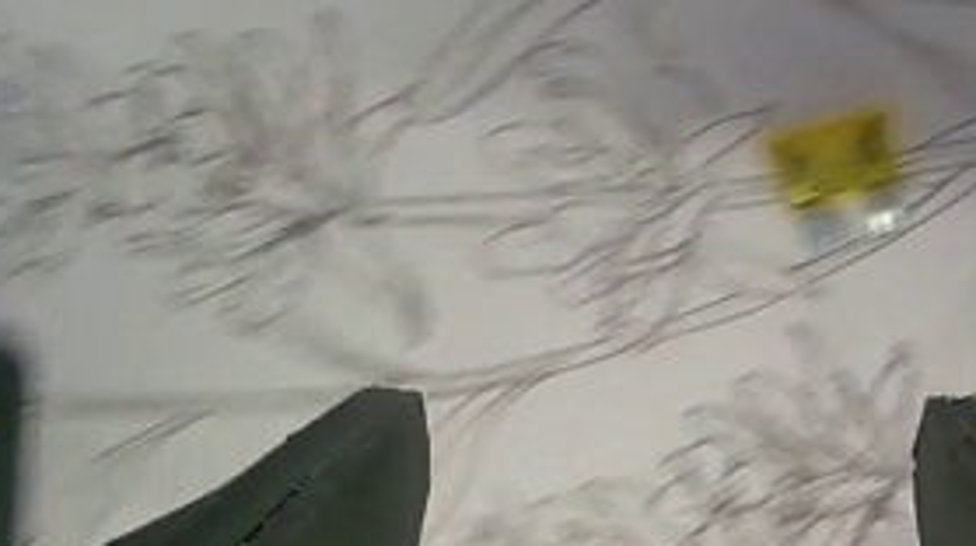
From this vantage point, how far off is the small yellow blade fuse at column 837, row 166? The depth is 0.20 m.
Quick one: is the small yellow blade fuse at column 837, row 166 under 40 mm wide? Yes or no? Yes
